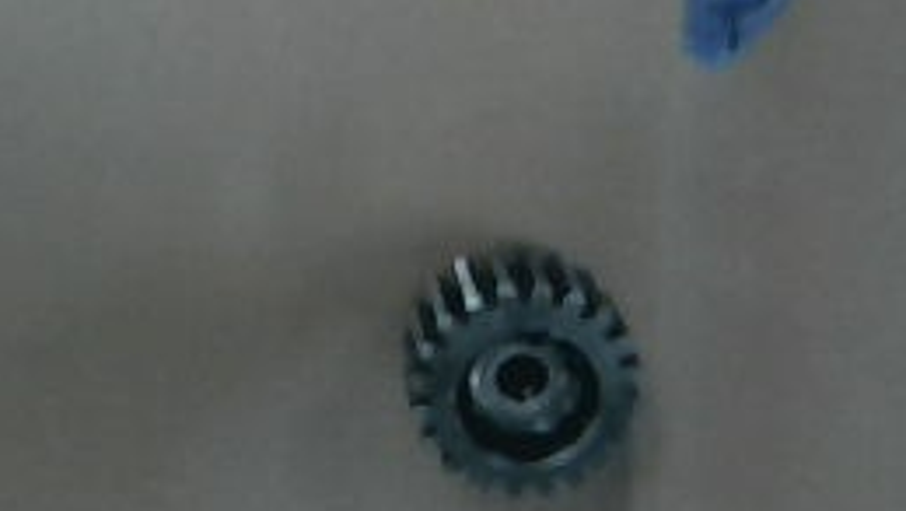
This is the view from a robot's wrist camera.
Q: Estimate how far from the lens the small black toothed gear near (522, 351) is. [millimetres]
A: The small black toothed gear near (522, 351) appears at a camera distance of 155 mm.
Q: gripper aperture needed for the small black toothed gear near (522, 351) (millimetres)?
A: Width-wise, the small black toothed gear near (522, 351) comes in at 23 mm.
